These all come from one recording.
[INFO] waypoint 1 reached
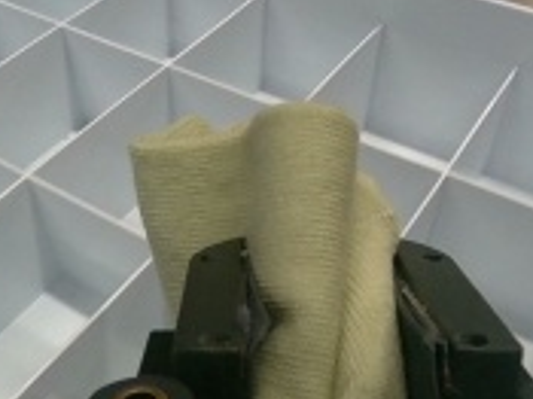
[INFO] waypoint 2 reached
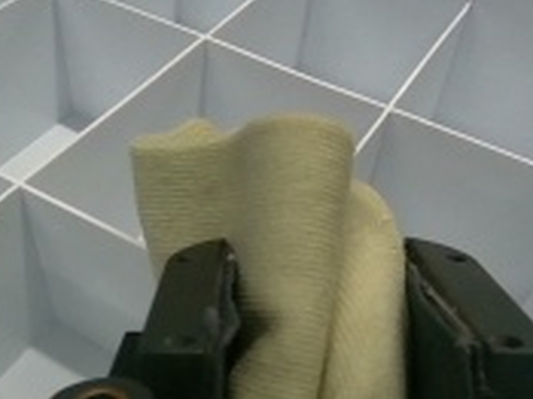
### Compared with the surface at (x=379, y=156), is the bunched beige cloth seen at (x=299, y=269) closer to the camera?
Yes.

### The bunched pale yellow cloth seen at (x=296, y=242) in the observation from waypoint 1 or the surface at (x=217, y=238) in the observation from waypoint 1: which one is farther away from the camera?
The more distant is the surface at (x=217, y=238) in the observation from waypoint 1.

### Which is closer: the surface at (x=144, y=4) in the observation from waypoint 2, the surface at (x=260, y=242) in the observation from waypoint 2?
I'd say the surface at (x=260, y=242) in the observation from waypoint 2.

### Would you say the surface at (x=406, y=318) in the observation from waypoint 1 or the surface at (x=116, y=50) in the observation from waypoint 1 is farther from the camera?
That would be the surface at (x=116, y=50) in the observation from waypoint 1.

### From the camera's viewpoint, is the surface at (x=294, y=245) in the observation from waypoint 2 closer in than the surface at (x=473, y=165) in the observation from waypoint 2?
Yes.

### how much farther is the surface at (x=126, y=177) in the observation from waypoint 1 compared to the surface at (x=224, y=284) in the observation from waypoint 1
The gap is 193mm.

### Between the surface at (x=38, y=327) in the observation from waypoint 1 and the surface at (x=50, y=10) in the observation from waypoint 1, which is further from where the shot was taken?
The surface at (x=50, y=10) in the observation from waypoint 1 is more distant.

